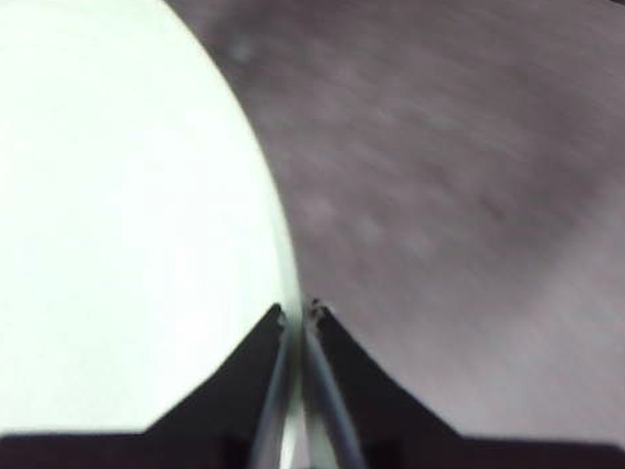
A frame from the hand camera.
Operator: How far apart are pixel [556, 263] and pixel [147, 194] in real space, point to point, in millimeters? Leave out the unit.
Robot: 177
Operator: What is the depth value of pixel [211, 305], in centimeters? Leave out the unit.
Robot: 17
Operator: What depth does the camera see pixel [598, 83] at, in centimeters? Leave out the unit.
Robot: 25
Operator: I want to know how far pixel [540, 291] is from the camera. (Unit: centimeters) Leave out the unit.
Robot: 26
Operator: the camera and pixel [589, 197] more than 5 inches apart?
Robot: yep
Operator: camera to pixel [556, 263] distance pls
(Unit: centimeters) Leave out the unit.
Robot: 26
